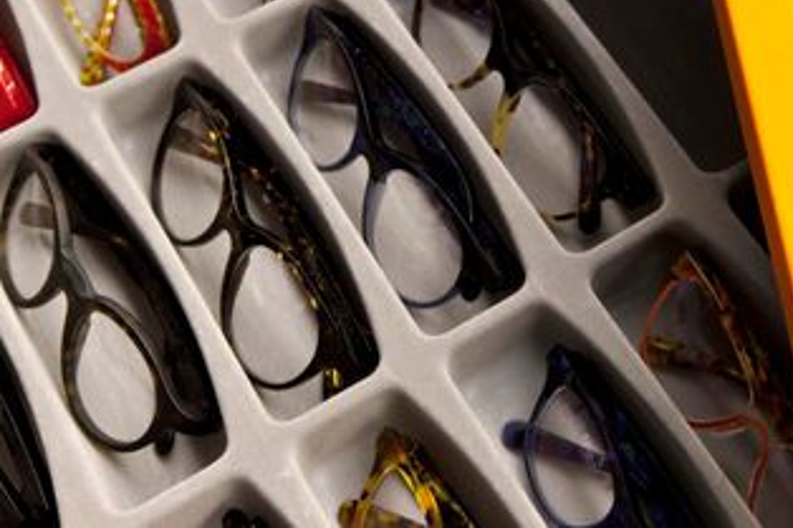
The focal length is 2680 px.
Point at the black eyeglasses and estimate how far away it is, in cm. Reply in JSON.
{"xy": [261, 253], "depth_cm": 101.6}
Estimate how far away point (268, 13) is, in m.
1.03
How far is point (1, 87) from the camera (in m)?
1.01
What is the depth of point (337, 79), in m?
1.04
